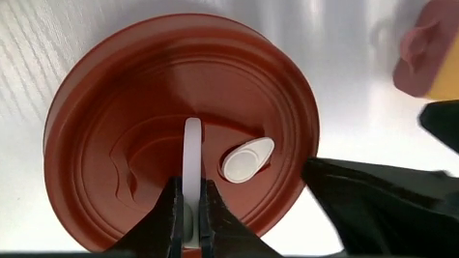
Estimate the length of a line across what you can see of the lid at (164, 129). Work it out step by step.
Physical size ≈ 10.7 cm
Endpoints: (43, 142), (317, 114)
Size in the image = sqrt((317 - 43)^2 + (142 - 114)^2) = 275 px
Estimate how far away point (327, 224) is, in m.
0.26
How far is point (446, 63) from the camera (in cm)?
19.0
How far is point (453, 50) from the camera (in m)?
0.19
